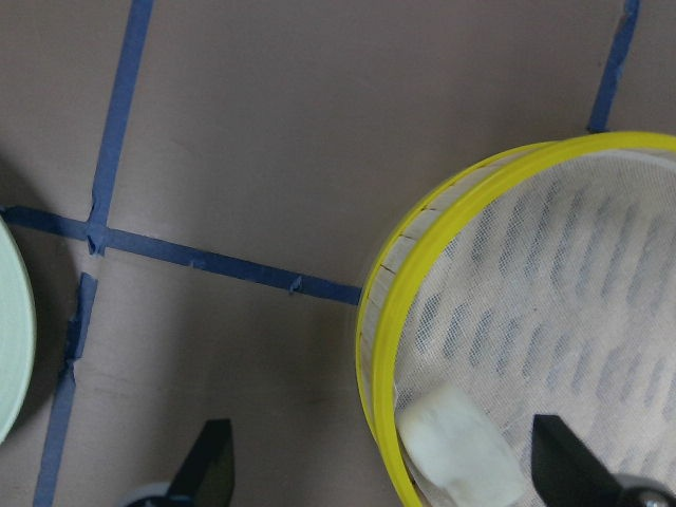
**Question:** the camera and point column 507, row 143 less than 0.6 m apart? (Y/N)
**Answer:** Y

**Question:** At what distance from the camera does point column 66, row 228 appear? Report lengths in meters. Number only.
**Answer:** 0.250

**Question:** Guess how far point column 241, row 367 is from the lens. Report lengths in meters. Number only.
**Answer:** 0.265

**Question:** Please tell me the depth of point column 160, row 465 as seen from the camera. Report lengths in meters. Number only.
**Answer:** 0.267

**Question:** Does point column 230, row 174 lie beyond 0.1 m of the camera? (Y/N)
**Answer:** Y

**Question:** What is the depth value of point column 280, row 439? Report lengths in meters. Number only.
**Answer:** 0.271

